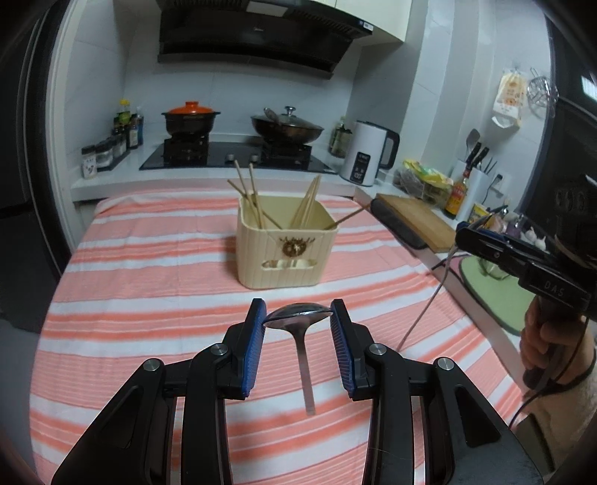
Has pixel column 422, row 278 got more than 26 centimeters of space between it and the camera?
Yes.
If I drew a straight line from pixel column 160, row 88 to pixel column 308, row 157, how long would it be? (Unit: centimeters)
The distance is about 84.5 centimeters.
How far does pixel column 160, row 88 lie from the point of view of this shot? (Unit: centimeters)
Pixel column 160, row 88 sits about 79.1 centimeters away.
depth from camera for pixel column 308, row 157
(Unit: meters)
0.961 meters.
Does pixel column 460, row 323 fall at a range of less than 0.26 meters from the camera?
No.
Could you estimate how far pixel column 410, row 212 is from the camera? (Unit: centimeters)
Roughly 66.3 centimeters.
